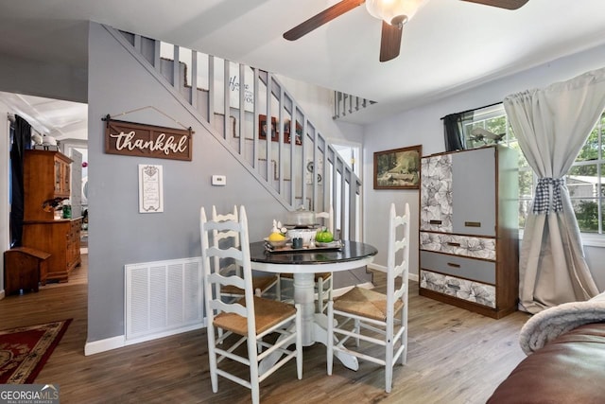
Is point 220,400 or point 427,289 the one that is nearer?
point 220,400

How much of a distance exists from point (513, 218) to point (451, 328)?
4.58 ft

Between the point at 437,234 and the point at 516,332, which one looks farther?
the point at 437,234

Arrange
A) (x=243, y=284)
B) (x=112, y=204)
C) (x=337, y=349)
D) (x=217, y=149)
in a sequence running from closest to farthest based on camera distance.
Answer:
(x=243, y=284) < (x=337, y=349) < (x=112, y=204) < (x=217, y=149)

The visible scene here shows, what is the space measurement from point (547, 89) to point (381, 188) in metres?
2.34

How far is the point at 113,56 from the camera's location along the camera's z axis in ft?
7.40

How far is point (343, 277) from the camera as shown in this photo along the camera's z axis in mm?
3482

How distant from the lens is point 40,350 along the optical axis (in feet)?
7.07

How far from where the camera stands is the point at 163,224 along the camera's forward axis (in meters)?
2.46

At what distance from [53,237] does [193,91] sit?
324cm

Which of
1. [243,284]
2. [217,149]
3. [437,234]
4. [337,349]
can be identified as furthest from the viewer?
[437,234]

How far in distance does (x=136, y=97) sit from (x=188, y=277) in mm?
1598

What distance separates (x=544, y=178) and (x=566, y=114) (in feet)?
1.97

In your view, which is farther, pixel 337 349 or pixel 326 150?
pixel 326 150

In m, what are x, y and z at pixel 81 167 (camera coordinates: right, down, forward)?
(-5.09, -0.79, 6.51)

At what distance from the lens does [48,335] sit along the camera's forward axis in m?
2.40

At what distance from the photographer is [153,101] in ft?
7.93

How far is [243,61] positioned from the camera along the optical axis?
2.82 meters

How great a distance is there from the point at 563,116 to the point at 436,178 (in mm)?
1218

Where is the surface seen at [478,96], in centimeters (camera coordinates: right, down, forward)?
(212, -127, 339)

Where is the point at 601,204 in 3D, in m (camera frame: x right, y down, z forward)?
(2.78, 0.03, 2.62)

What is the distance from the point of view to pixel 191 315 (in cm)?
256

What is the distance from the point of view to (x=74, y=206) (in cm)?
540
